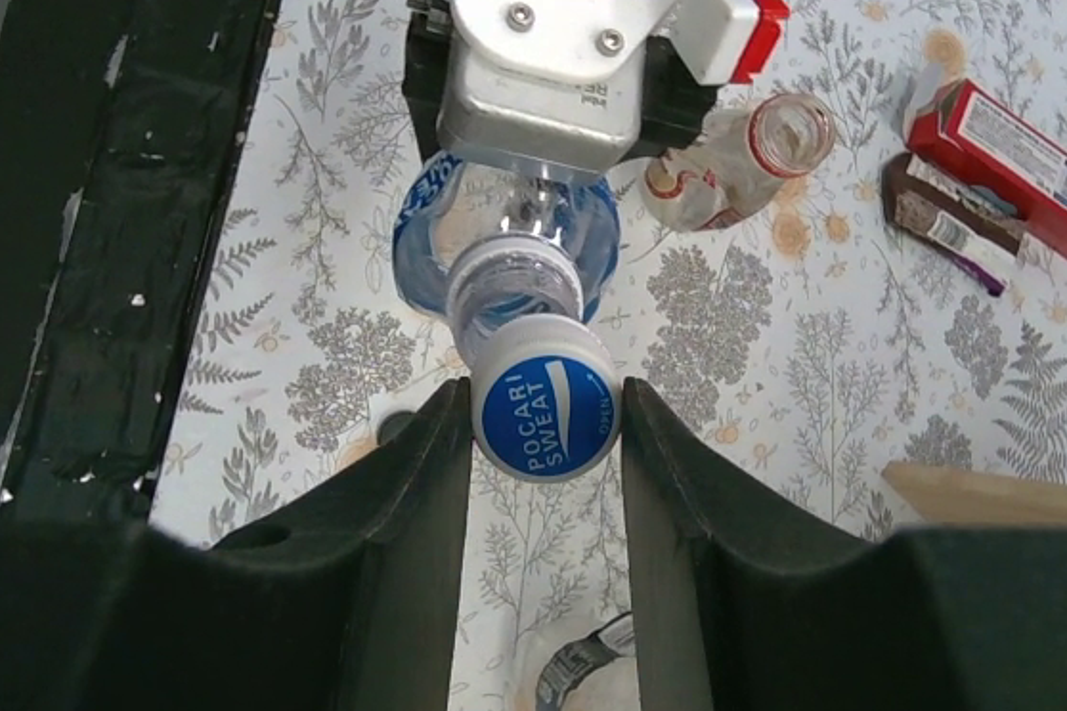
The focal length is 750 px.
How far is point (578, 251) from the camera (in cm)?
18.1
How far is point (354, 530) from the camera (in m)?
0.08
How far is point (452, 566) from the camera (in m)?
0.12
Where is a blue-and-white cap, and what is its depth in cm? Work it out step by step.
Location: (544, 379)
Opposite edges: (545, 316), (545, 482)
Size in pixels = 482 - 316 = 166 px
Physical size ≈ 3.2 cm
Distance = focal length × physical size / size in pixels = 750 × 3.2 / 166 = 14.5 cm
